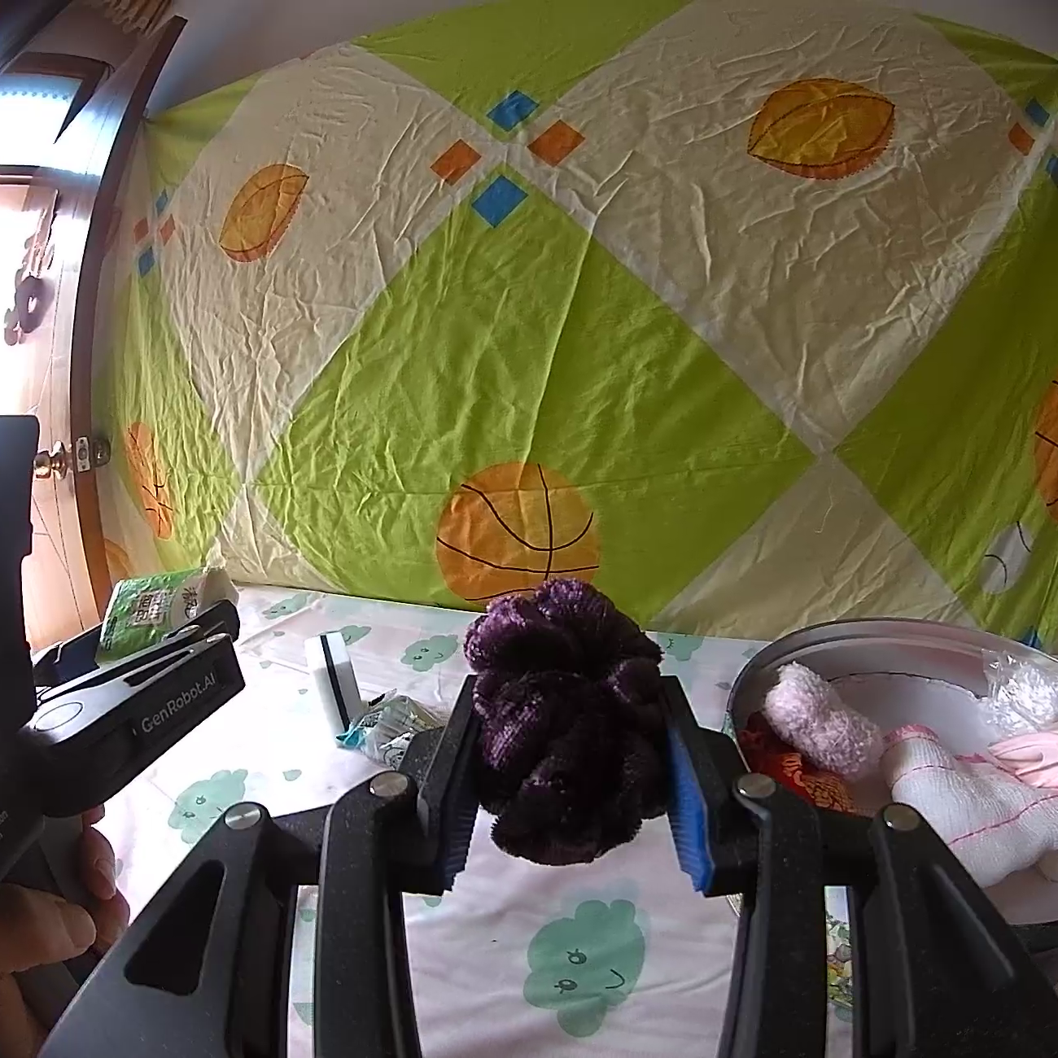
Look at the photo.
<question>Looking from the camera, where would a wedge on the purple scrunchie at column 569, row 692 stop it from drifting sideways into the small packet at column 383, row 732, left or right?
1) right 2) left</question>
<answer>2</answer>
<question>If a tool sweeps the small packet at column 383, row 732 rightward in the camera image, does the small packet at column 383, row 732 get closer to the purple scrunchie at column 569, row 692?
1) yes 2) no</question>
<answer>1</answer>
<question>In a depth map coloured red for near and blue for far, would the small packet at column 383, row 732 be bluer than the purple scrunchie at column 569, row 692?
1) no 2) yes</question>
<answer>2</answer>
